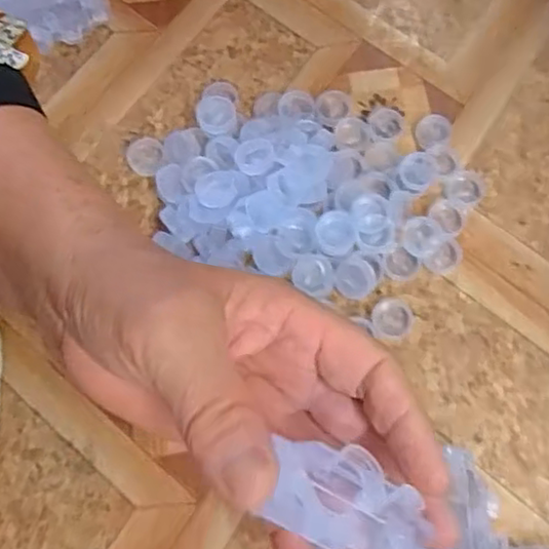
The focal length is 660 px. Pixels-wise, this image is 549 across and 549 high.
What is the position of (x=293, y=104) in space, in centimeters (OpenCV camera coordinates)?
(1.1, -9.6, 36.3)

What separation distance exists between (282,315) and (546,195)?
187 millimetres

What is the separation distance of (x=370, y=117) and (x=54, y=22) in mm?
188

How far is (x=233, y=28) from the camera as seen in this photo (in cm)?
39.2

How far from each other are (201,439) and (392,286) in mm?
155

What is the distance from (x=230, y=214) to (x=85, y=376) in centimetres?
10.0

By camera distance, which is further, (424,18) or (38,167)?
(424,18)

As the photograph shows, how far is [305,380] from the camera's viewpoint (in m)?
0.251

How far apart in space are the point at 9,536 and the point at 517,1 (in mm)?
394

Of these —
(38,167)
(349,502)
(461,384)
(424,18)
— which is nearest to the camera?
(349,502)

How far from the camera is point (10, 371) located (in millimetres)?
344

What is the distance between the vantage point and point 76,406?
337 mm

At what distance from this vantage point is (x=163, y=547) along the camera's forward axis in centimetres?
31.5

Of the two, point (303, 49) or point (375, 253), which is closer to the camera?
point (375, 253)

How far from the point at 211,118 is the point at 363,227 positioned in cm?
10.3

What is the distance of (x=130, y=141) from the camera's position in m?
0.373

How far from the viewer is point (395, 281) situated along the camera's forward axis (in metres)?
0.337

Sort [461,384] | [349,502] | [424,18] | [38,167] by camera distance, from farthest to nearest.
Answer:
[424,18] > [461,384] > [38,167] > [349,502]

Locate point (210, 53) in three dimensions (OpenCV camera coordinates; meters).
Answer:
(-0.037, -0.132, 0.388)

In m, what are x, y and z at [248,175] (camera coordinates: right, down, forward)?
(-0.012, -0.052, 0.342)

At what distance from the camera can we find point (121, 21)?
1.308ft

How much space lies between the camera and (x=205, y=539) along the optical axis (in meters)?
0.314

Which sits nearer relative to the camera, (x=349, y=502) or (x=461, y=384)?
(x=349, y=502)
